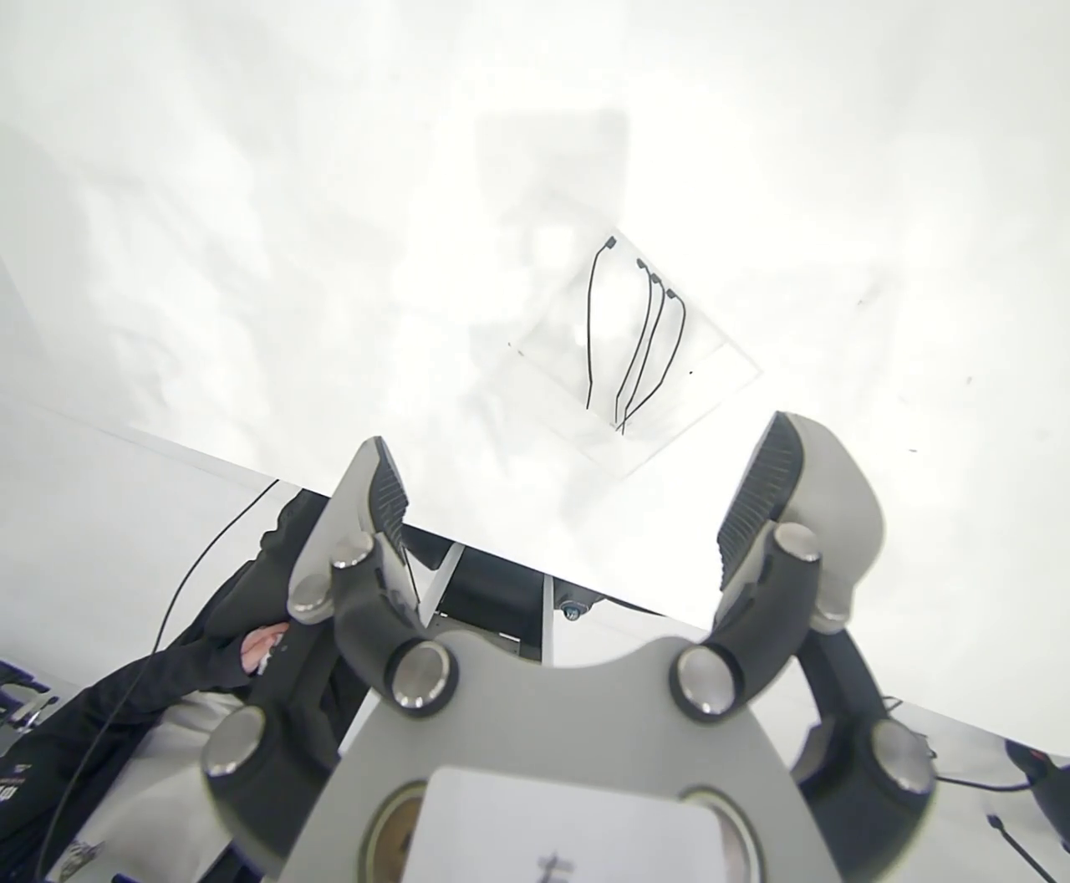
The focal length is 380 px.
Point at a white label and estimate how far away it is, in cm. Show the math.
Location: (485, 826)
Edge pixels: (417, 825), (718, 825)
Size in the image = 718 - 417 = 301 px
Real size ~ 3.5 cm
Distance = focal length * real size / size in the image = 380 * 3.5 / 301 = 4.4 cm
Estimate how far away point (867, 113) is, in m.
0.144
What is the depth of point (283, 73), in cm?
16.1
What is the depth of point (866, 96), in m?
0.141
